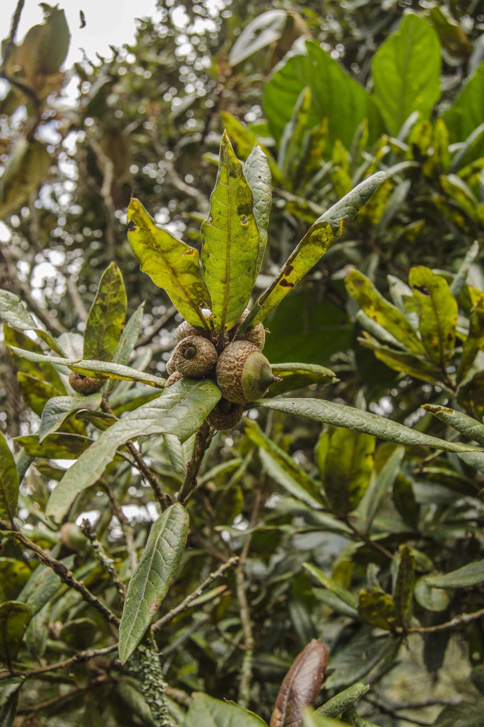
What's the distance from my viewpoint to the acorn cluster seen at (224, 366)?
Looks like 271 mm.

How far away does the yellowing leaf seen at (168, 264) sit from the point where this was shot?
Close to 269 mm.

What depth would a depth sensor at the camera report for the acorn seen at (244, 373)?
That's 265 mm.

How far into the scene is the green leaf seen at (359, 421), counting from the camera?
Estimated at 266 mm.

